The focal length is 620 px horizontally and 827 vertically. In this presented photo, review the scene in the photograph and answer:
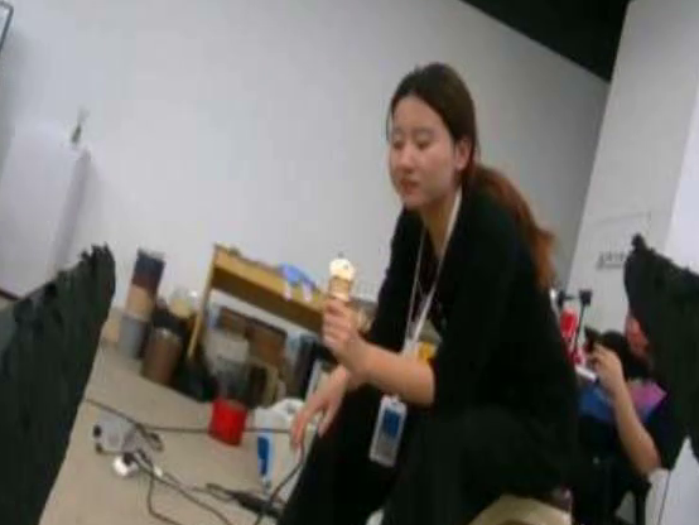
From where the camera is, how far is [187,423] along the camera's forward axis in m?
3.17

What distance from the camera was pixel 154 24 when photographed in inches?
203.60

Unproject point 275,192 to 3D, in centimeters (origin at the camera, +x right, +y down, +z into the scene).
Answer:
(-64.7, -45.9, 534.7)

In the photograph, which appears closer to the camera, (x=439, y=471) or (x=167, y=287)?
(x=439, y=471)

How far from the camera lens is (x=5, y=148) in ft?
15.89

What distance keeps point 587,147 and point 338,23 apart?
2560 mm

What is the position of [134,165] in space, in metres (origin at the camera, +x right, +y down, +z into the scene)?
(-1.810, -0.610, 5.087)

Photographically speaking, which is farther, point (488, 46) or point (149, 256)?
point (488, 46)

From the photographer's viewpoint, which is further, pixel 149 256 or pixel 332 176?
pixel 332 176

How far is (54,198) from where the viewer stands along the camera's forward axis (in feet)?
15.29

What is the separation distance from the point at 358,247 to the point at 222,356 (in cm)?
161.4

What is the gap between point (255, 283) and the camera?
4238 mm

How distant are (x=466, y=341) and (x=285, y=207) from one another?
4.13 metres

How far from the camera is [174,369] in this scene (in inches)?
159.98

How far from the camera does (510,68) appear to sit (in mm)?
5904

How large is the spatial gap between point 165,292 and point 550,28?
405.7 centimetres

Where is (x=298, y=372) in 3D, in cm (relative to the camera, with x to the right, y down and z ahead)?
(-38.6, 62.1, 460.2)

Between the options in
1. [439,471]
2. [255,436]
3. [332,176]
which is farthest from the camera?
[332,176]

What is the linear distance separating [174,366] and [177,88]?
6.614ft

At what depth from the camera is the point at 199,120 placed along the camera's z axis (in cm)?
522.7

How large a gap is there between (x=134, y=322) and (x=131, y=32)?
1926 millimetres

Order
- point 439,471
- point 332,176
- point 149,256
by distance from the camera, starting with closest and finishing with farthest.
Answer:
point 439,471
point 149,256
point 332,176

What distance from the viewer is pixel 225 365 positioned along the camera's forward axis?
4261mm
